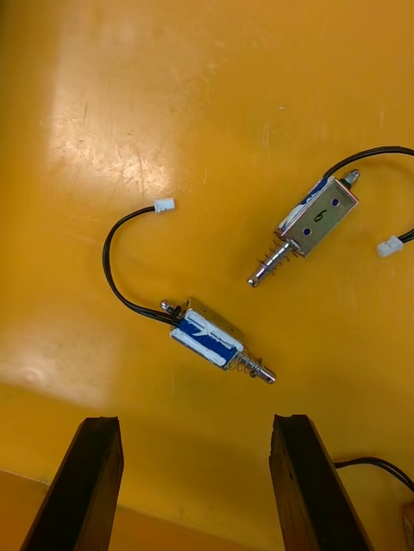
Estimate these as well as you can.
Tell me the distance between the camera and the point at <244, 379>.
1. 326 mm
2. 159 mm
2
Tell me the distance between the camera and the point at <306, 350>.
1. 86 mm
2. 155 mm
2
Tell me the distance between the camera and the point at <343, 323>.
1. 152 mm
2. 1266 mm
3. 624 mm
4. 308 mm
1
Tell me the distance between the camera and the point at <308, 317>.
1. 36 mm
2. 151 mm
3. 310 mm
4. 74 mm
2
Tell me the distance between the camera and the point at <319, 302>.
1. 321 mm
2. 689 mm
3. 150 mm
3
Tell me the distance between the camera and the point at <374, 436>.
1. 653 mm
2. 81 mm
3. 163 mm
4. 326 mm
3
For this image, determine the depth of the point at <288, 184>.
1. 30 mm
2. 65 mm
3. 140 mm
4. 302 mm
3
